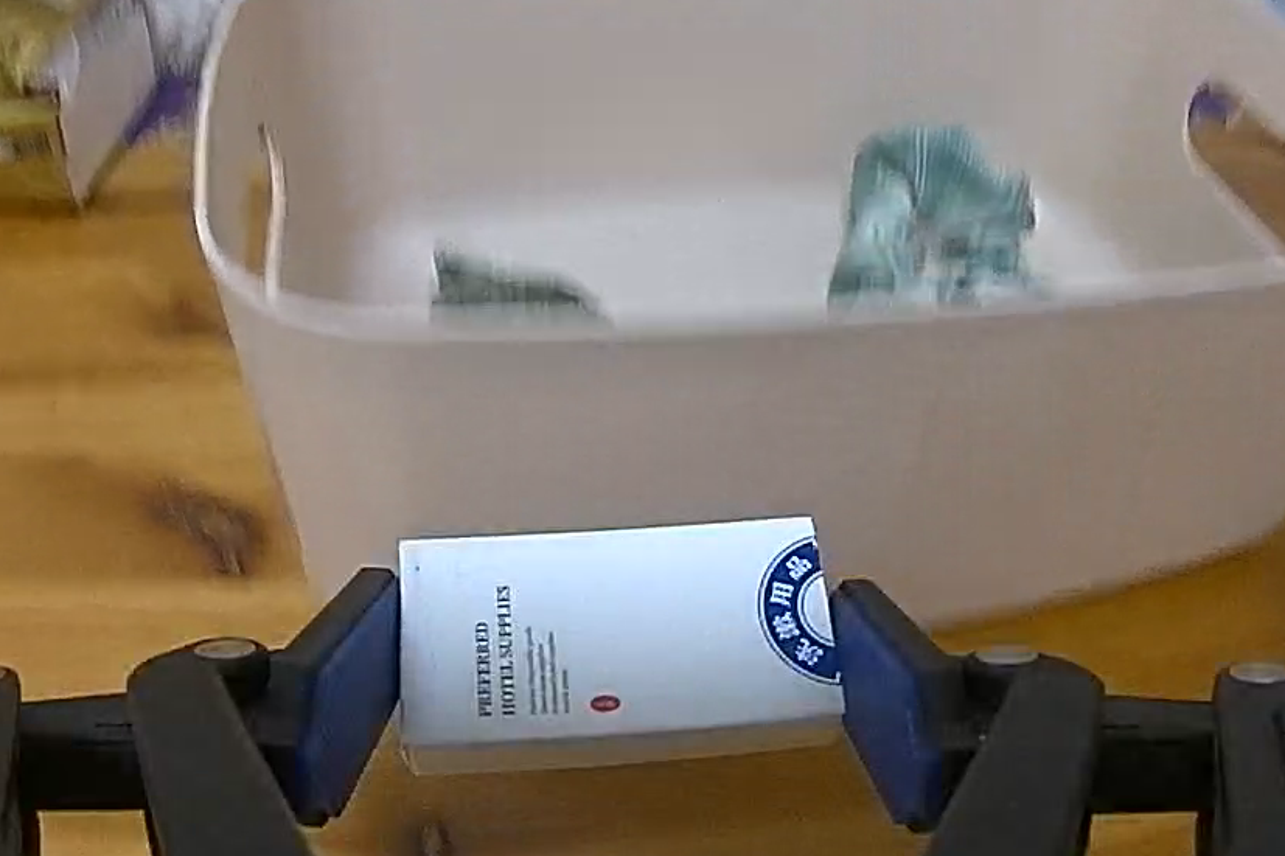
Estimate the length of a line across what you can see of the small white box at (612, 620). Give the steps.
True span ≈ 2.9 cm
Edge pixels: (607, 530), (620, 763)
Apparent span = √((620 − 607)² + (763 − 530)²) = 233 px
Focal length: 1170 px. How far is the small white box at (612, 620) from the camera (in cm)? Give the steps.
Distance from the camera = focal length × true span ÷ apparent span = 1170 × 2.9 ÷ 233 = 14.6 cm
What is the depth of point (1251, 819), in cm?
6.7
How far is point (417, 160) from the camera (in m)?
0.359
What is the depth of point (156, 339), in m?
0.341
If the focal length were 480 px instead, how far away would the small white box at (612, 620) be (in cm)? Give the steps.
Distance from the camera = focal length × true span ÷ apparent span = 480 × 2.9 ÷ 233 = 6.0 cm
